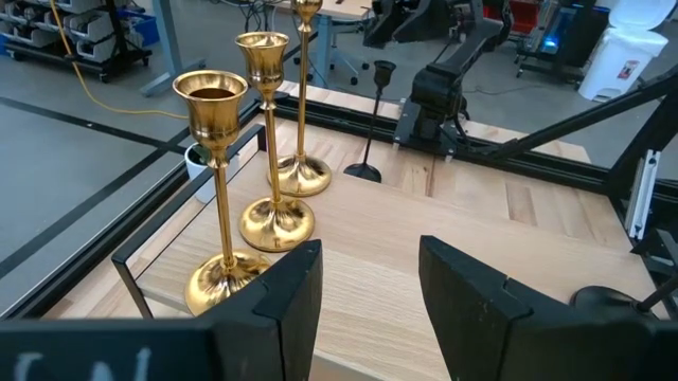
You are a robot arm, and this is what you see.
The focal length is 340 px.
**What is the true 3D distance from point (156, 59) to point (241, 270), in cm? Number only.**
325.4

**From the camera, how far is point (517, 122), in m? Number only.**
2.625

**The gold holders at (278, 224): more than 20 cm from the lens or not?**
Yep

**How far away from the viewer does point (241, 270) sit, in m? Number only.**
0.250

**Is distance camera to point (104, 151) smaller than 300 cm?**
Yep

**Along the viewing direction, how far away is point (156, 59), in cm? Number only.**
288.1

